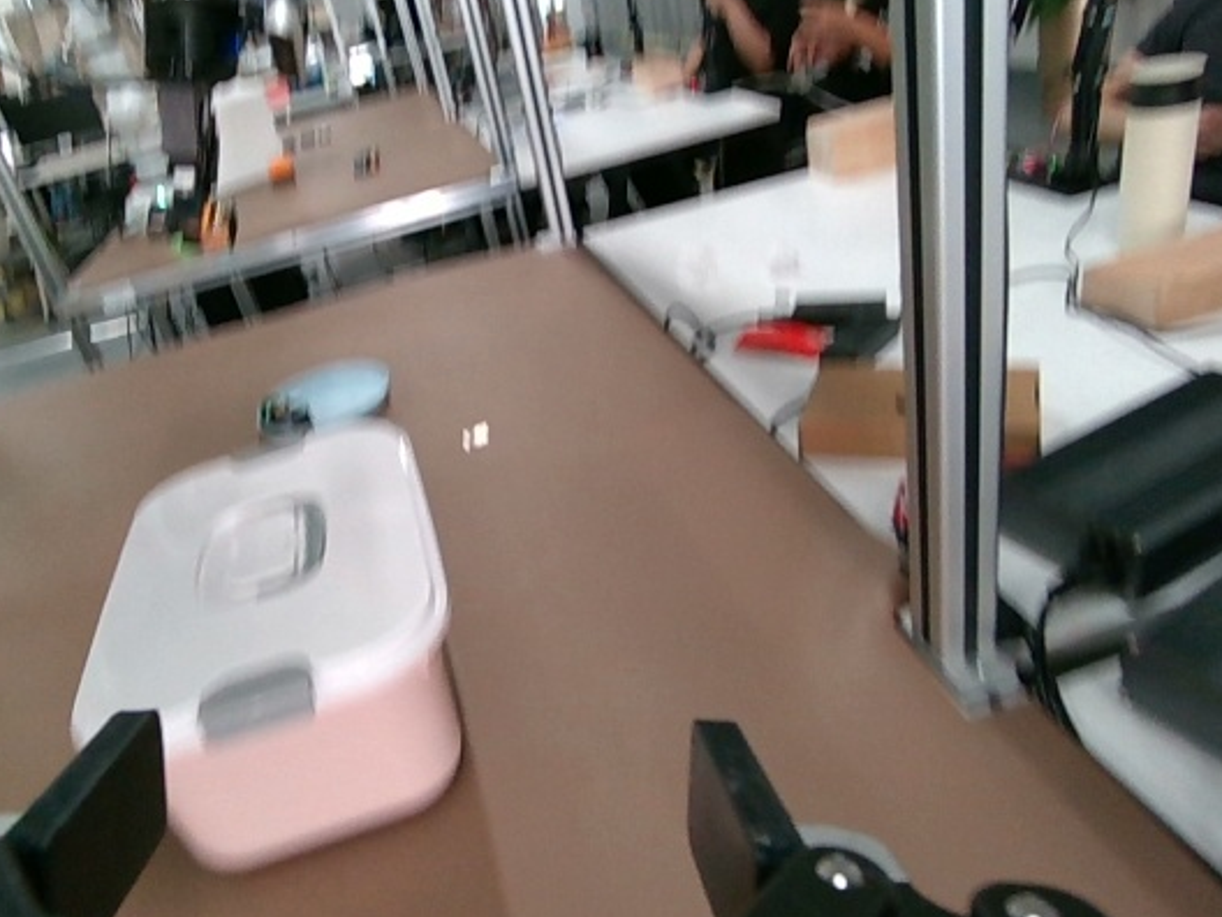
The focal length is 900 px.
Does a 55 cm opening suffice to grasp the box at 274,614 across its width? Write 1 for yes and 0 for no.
1
